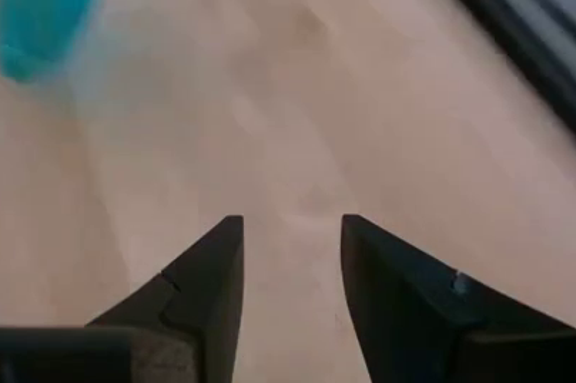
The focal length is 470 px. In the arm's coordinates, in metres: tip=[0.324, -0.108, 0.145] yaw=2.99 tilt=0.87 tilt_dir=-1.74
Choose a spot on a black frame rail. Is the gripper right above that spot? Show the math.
Black frame rail: pixel (529, 53)
Spot straight below the gripper: (262, 330)
Offset right in the picture ≈ 0.190 m
Offset up in the picture ≈ 0.182 m
Picture right, in the arm's axes = (cos(yaw), sin(yaw)) = (cos(2.99), sin(2.99)) = (-0.989, 0.151)
Picture up, in the arm's axes = (-sin(yaw), cos(yaw)) = (-0.151, -0.989)
Move = offset right × picture right + offset up × picture up = 0.190 × (-0.989, 0.151) + 0.182 × (-0.151, -0.989) = (-0.215, -0.151) m
Goal = tip + move = (0.324, -0.108) + (-0.215, -0.151) = (0.109, -0.259) m
Length of the move = √((-0.215)² + (-0.151)²) = 0.263 m
Lined up (within 0.02 m)? 0.263 ≥ 0.02, so no
